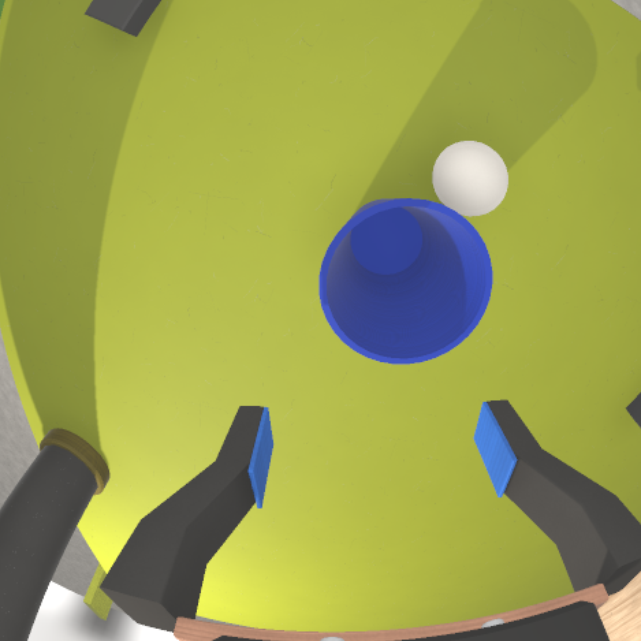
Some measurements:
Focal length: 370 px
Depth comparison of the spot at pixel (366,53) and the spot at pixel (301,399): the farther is the spot at pixel (301,399).
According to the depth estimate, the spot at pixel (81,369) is twenty-eight centimetres from the camera.
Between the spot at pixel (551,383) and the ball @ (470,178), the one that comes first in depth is the ball @ (470,178).
